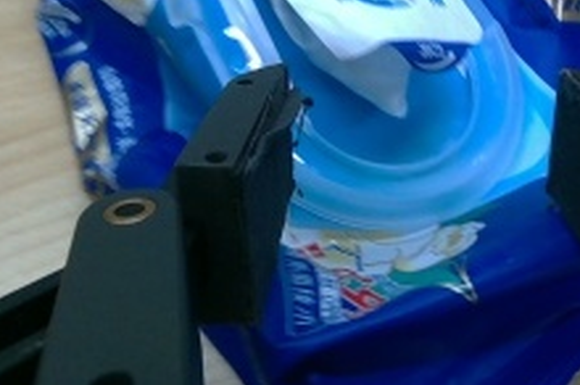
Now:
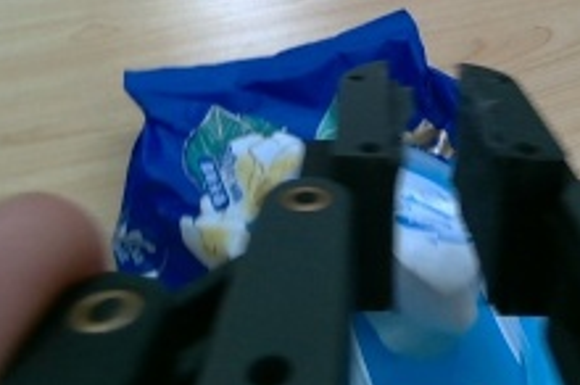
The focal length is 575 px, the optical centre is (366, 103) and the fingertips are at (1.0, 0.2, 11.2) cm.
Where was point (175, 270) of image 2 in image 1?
[105, 33]
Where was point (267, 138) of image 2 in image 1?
out of view
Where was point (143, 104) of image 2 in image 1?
out of view
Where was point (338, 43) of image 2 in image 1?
out of view
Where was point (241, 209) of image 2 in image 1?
out of view
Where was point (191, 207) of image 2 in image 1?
out of view
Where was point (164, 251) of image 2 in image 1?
[88, 22]
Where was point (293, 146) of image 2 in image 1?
out of view
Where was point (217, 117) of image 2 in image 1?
out of view
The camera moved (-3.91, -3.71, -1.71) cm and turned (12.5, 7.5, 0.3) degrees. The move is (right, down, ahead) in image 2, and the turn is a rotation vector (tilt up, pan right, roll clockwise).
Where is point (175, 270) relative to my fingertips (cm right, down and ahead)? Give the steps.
Same point in image 1: (105, 33)
Lens distortion: small
Corrected for the turn = (105, 33) rotated by (-12.5, -7.5, -0.3) degrees = (9, 160)
Shift in x = 9 - 175 = -166 px
Pixels from centre = 9 - 366 = -357 px
Depth = (focal length * move right - pixels from centre * move ahead) / shift = (575 * (-3.91) - (-357) * (-1.71)) / (-166) = (-2248.25 - 610.47) / (-166) = -2858.72 / (-166) = 17.2 cm
Right of the camera = (x - centre x) * depth / focal length = (175 - 366) * 17.2 / 575 = -5.7 cm
Down from the camera = (y - centre y) * depth / focal length = (270 - 103) * 17.2 / 575 = 5.0 cm
From the fingertips = (right, down, depth) - fingertips = (-5.7, 5.0, 17.2) - (1.0, 0.2, 11.2) = (-6.7, 4.8, 6.0) cm
Between the fingers? no
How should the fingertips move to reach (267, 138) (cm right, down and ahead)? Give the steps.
Same point in image 1: out of view, so can't triangulate
Depth ~ 18.0 cm
Right of the camera = (x - centre x) * depth / focal length = (267 - 366) * 18.0 / 575 = -3.1 cm
Down from the camera = (y - centre y) * depth / focal length = (138 - 103) * 18.0 / 575 = 1.1 cm
From the fingertips = (right, down, depth) - fingertips = (-3.1, 1.1, 18.0) - (1.0, 0.2, 11.2) = (-4.1, 0.9, 6.8) cm
Between the fingers? no
